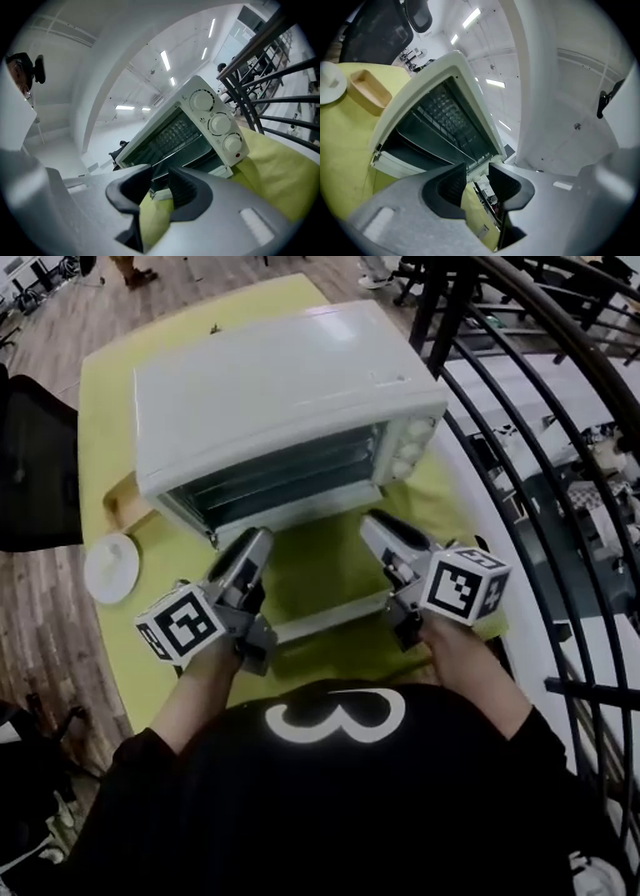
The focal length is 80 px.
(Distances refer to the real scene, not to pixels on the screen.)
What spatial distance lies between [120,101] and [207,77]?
519.6 cm

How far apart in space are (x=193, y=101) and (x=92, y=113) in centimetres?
183.9

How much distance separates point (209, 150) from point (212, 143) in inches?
2.28

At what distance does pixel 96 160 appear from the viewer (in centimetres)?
210.3

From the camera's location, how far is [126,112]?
4.299 m

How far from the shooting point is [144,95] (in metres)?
4.320

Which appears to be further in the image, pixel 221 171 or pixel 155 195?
pixel 155 195

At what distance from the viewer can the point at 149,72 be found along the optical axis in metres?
3.015

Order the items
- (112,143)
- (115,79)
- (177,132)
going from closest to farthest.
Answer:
(177,132)
(115,79)
(112,143)

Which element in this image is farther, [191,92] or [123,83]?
[123,83]

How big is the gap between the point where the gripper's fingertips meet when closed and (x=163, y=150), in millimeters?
410

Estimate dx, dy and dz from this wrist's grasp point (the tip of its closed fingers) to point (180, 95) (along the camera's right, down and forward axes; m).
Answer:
(0.050, -0.127, 0.048)

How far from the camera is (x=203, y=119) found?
0.152 metres

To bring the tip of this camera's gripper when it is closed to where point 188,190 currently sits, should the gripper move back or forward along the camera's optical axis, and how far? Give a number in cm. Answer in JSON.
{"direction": "back", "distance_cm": 4.7}

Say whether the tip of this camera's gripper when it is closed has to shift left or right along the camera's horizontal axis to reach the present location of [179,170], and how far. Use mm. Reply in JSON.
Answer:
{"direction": "right", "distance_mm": 28}

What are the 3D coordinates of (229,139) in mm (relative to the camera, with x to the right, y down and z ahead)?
(160, 25, 139)

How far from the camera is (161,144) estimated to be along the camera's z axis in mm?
497

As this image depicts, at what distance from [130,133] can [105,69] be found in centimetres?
389.8

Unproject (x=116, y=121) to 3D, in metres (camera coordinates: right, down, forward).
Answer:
(-2.634, -0.420, 4.113)

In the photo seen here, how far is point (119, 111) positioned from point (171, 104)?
4.345 meters

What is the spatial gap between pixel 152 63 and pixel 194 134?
145.85 inches

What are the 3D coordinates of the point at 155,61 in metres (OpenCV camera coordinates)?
(-0.228, -2.945, 2.636)

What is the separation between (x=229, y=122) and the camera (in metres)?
0.122

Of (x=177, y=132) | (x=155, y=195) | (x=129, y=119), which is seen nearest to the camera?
(x=155, y=195)

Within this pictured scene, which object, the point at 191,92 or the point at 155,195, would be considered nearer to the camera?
the point at 191,92

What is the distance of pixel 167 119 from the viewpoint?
203mm

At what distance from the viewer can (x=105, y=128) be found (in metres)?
3.203
